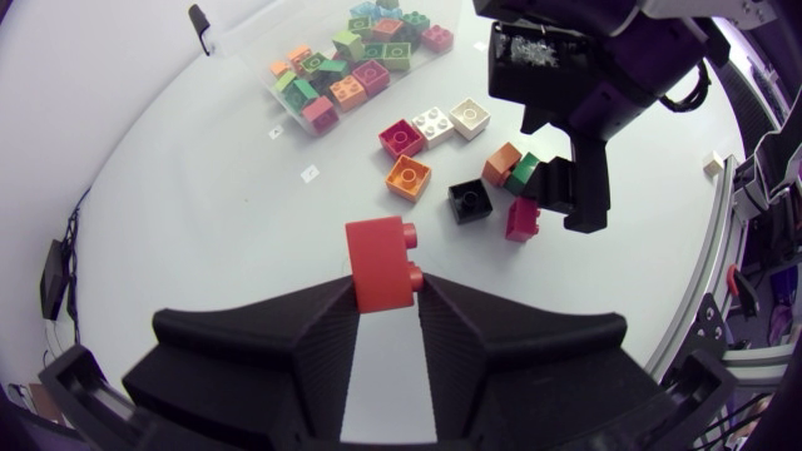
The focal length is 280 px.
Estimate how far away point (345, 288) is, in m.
0.081
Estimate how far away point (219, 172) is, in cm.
32.2
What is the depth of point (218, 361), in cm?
3.8
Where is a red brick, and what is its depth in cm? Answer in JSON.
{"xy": [381, 262], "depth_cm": 9.1}
